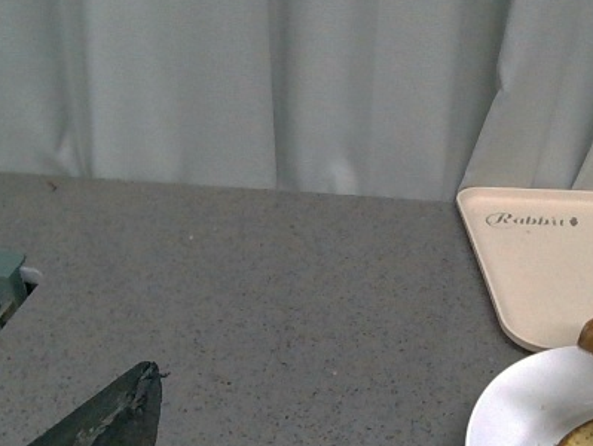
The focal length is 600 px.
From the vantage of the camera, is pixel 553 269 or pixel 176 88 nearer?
pixel 553 269

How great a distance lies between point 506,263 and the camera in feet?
1.790

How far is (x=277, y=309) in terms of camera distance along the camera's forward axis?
485mm

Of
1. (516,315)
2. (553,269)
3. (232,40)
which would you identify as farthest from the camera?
(232,40)

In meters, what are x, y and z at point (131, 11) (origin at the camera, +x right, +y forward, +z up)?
(-0.156, 0.598, 0.201)

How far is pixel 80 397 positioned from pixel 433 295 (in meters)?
0.288

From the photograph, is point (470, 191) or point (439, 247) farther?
point (470, 191)

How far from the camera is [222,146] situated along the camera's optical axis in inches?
25.94

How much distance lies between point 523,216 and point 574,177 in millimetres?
82

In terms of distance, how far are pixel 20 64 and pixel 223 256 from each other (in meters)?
0.301

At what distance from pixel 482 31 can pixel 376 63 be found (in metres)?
0.105

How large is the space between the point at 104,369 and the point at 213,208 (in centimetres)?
25.3

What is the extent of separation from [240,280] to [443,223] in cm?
23.0

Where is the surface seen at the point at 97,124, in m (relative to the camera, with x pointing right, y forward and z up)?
(-0.211, 0.662, 0.104)

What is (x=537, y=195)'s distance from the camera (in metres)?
0.650

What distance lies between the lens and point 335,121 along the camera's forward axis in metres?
0.630

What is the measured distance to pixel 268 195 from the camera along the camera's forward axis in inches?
26.53

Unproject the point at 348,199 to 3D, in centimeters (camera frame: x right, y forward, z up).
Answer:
(5.9, 66.5, 2.5)

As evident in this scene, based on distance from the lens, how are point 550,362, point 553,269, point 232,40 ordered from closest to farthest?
point 550,362 → point 553,269 → point 232,40

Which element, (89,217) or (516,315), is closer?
(516,315)

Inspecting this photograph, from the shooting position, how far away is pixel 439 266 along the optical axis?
0.544 metres

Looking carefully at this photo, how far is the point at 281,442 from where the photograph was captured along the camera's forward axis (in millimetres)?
363

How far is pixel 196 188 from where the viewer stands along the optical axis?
686 mm
